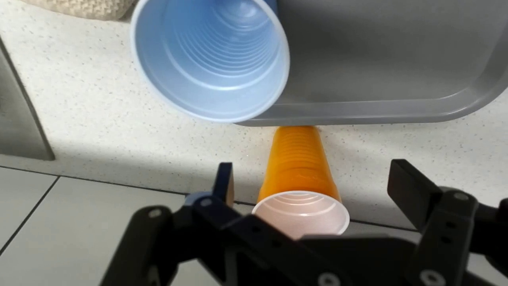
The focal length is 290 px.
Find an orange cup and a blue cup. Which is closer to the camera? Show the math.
Orange cup: pixel (299, 205), depth ~ 31.3 cm
Blue cup: pixel (210, 49), depth ~ 23.0 cm
Compare the depths: 23.0 < 31.3
Closer: blue cup
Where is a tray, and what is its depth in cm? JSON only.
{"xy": [399, 60], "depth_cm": 28.2}
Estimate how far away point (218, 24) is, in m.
0.250
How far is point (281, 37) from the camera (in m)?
0.152
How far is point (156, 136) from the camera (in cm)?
38.3
